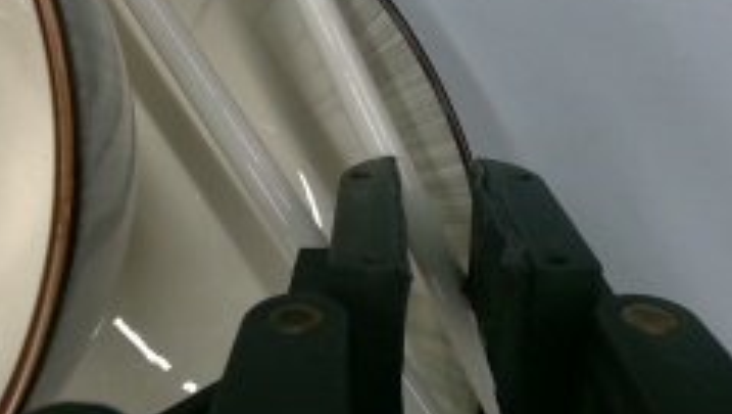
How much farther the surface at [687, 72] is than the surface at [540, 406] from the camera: 64 millimeters.
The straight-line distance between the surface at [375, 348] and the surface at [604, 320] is 26 millimeters.
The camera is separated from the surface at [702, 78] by 143 millimeters.
